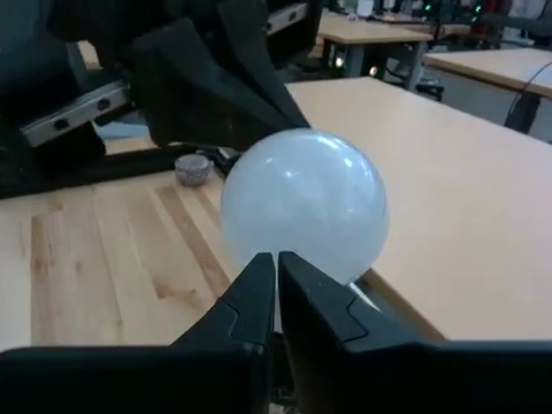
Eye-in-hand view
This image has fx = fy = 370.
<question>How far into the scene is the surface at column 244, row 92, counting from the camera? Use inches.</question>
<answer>6.2 in</answer>
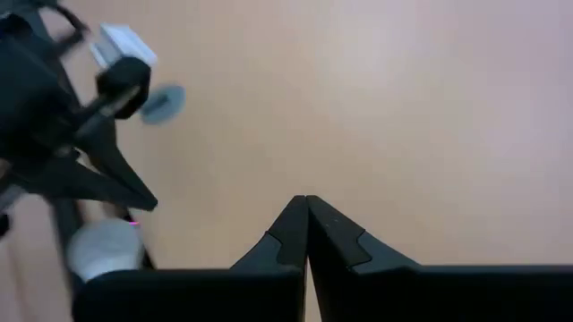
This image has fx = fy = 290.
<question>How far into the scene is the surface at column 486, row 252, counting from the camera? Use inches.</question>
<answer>7.9 in</answer>
